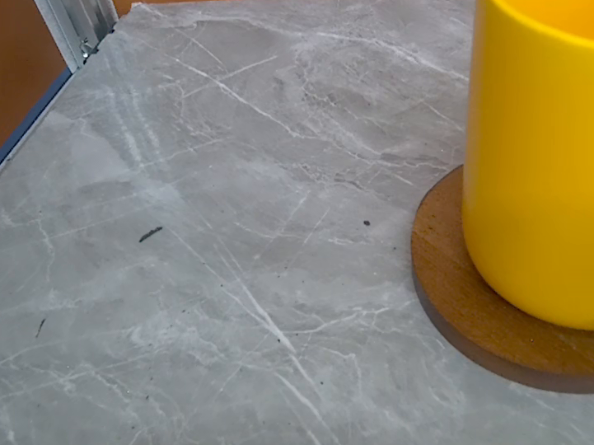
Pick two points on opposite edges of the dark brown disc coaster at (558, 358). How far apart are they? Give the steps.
Physical span ~ 8.9 cm
Edge pixels: (416, 215), (589, 392)
Span in the image = sqrt((589 - 416)**2 + (392 - 215)**2) = 248 px
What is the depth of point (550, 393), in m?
0.185
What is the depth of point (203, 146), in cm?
30.1
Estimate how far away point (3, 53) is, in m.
0.404
